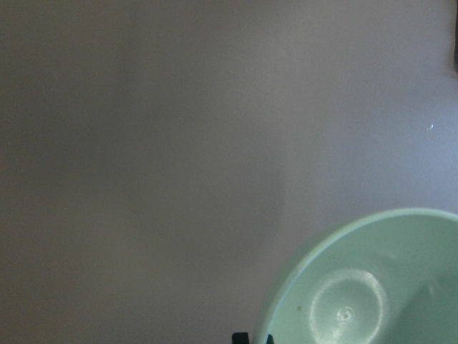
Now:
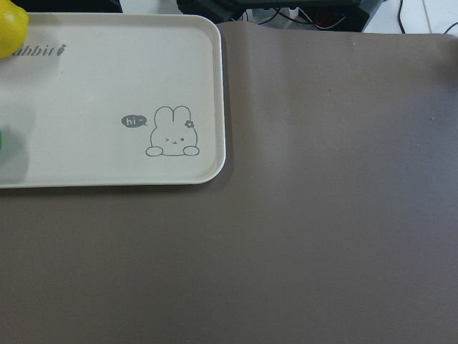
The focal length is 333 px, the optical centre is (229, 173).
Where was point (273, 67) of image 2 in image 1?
out of view
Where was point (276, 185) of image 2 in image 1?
out of view
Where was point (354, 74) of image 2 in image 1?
out of view
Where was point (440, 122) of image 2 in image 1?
out of view
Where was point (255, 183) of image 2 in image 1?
out of view
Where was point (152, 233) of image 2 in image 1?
out of view
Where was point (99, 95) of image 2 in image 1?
out of view
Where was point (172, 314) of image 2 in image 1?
out of view
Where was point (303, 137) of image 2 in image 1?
out of view
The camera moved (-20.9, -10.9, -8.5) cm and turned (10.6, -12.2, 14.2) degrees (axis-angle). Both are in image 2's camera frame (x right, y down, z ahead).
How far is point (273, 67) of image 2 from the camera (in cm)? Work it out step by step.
In image 1: out of view, so can't triangulate
Estimated depth ~ 42.0 cm
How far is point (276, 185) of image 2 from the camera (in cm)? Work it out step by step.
In image 1: out of view, so can't triangulate
Estimated depth ~ 37.6 cm
